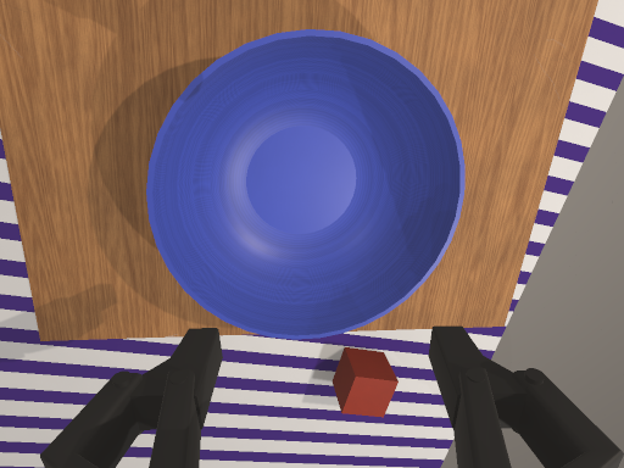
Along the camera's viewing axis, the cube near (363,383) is 32.5 cm out.
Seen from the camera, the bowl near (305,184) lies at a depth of 29.0 cm.
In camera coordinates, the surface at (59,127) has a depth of 25.6 cm.
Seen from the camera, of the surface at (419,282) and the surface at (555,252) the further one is the surface at (555,252).
